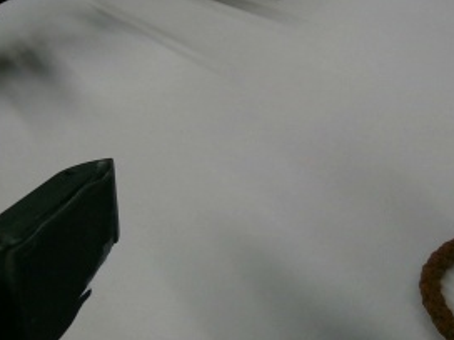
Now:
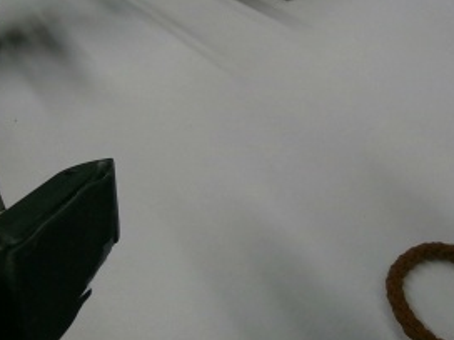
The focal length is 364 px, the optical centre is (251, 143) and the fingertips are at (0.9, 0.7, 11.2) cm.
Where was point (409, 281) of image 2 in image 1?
[447, 284]
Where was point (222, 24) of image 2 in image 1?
[211, 28]
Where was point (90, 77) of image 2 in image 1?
[76, 93]
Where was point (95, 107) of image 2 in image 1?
[81, 123]
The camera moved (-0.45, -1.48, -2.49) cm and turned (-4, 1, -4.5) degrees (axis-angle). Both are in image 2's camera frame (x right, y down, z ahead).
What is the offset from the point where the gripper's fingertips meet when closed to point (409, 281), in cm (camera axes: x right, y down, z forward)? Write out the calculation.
In image 1: (447, 284)
Lens distortion: small
Corrected for the turn = (447, 284) rotated by (4, -1, 4.5) degrees = (424, 268)
Parallax in x = 424 - 409 = 15 px
Pixels from centre = 424 - 251 = 173 px
Depth = (focal length * move right - pixels from centre * move ahead) / parallax = (364 * (-0.45) - 173 * (-2.49)) / 15 = (-163.8 - (-430.77)) / 15 = 266.97 / 15 = 17.8 cm
Right of the camera ≈ 7.8 cm
Down from the camera ≈ 6.9 cm
From the fingertips = (right, down, depth) - fingertips = (7.8, 6.9, 17.8) - (0.9, 0.7, 11.2) = (6.9, 6.2, 6.6) cm
Between the fingers? no
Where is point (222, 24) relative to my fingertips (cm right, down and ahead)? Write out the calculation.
In image 1: (211, 28)
Lens distortion: small
Corrected for the turn = (211, 28) rotated by (4, -1, 4.5) degrees = (214, -4)
Parallax in y = -4 - 24 = -28 px
Pixels from centre = -4 - 143 = -147 px
Depth = (focal length * move down - pixels from centre * move ahead) / parallax = (364 * (-1.48) - (-147) * (-2.49)) / (-28) = (-538.72 - 366.03) / (-28) = -904.75 / (-28) = 32.3 cm
Right of the camera = (x - centre x) * depth / focal length = (222 - 251) * 32.3 / 364 = -2.6 cm
Down from the camera = (y - centre y) * depth / focal length = (24 - 143) * 32.3 / 364 = -10.6 cm
From the fingertips = (right, down, depth) - fingertips = (-2.6, -10.6, 32.3) - (0.9, 0.7, 11.2) = (-3.5, -11.3, 21.1) cm
Between the fingers? no
